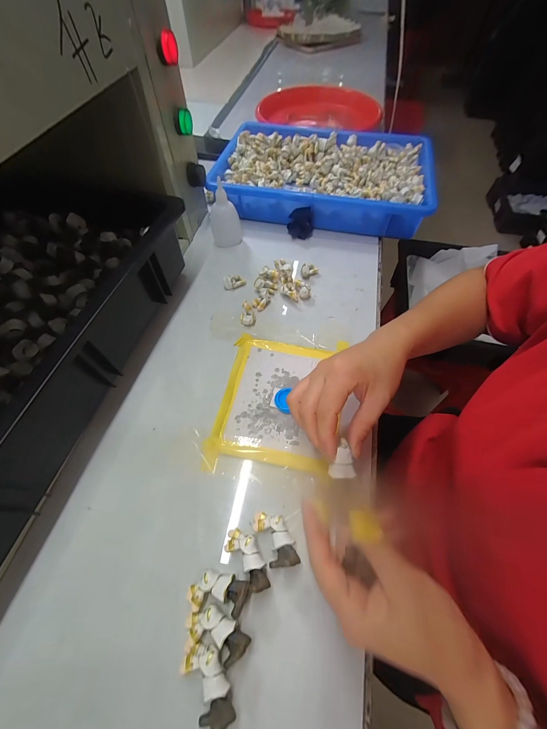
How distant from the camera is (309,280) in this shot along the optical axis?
1.394 feet

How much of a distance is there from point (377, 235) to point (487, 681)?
51.2 centimetres

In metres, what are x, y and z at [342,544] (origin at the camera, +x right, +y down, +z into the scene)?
(0.053, 0.139, 0.215)

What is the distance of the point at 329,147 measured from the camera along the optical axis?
553mm

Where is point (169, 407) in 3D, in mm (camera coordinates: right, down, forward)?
(-119, 49, 319)

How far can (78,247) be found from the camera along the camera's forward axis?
365 millimetres

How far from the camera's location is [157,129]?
1.127 ft

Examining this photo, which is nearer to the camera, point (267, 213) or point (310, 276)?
point (310, 276)

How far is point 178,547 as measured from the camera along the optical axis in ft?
0.845

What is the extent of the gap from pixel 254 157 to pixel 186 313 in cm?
36.1

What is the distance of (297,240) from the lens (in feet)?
1.567

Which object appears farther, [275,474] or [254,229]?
[254,229]

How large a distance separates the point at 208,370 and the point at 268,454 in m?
0.131

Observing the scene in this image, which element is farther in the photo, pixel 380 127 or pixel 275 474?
pixel 380 127

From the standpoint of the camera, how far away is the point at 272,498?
272 mm

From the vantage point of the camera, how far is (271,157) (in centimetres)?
54.8

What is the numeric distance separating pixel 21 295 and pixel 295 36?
131.7 centimetres

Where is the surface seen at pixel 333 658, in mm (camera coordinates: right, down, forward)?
(47, 230, 218)

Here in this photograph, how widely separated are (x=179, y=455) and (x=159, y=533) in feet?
0.235

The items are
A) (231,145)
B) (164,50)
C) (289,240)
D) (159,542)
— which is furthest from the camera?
(231,145)

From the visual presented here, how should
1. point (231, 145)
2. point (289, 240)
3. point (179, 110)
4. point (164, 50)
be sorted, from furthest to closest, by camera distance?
point (231, 145) > point (289, 240) > point (179, 110) > point (164, 50)

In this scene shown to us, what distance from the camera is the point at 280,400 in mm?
318

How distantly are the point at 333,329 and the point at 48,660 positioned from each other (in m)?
0.406
